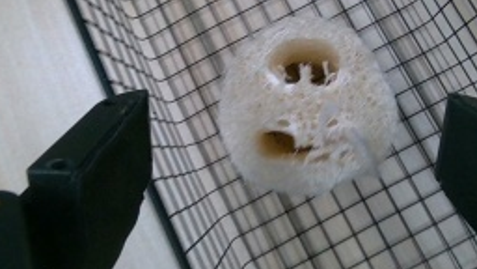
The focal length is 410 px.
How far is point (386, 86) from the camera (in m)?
0.135
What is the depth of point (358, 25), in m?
0.219
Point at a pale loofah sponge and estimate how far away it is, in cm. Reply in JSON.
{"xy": [308, 113], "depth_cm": 13.5}
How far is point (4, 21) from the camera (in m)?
0.238
